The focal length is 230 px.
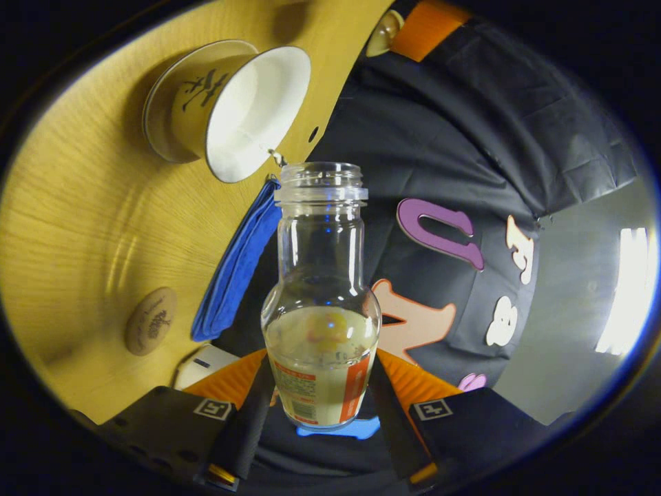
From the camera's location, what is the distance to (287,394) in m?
0.09

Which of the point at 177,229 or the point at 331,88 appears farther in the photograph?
the point at 331,88

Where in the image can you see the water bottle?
(321, 304)

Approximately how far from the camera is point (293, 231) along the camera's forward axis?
0.272 feet

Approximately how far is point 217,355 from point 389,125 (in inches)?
30.27

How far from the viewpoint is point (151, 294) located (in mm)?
150

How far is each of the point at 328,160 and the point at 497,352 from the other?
3.385 feet

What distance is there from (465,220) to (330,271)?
0.70 meters

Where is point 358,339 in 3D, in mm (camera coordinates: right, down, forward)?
(11, 42, 81)

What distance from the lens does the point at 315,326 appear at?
0.259ft

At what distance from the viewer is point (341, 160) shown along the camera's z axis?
61.0cm

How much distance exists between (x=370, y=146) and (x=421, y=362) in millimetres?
728

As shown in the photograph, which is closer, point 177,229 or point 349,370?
point 349,370

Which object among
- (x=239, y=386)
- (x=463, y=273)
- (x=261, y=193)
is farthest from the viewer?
(x=463, y=273)

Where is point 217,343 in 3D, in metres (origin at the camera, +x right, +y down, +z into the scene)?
(-0.279, 0.266, 0.445)

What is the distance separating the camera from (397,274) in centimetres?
55.3

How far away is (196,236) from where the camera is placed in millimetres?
211

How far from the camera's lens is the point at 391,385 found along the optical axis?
0.09 m
